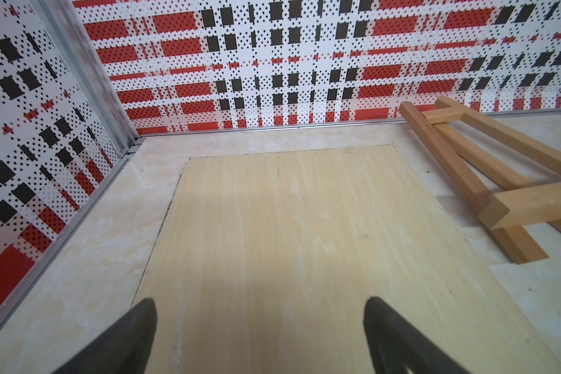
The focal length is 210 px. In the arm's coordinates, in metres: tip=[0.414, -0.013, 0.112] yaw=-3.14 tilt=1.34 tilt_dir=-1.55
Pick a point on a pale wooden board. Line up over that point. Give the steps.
Pale wooden board: at (293, 234)
Where the gripper would land: (270, 365)
Error right in the image ≈ 0.028 m
Error up in the image ≈ 0.100 m
Image right, in the arm's axes = (cos(yaw), sin(yaw)) = (cos(-3.14), sin(-3.14)) = (-1.000, -0.002)
Image up, in the arm's axes = (-sin(yaw), cos(yaw)) = (0.002, -1.000)
Move = error right × image right + error up × image up = 0.028 × (-1.000, -0.002) + 0.100 × (0.002, -1.000) = (-0.028, -0.100) m
Target = tip + move = (0.414, -0.013) + (-0.028, -0.100) = (0.386, -0.113) m
Distance to move = √((-0.028)² + (-0.100)²) = 0.104 m
Lined up already (within 0.02 m)? 0.104 ≥ 0.02, so no
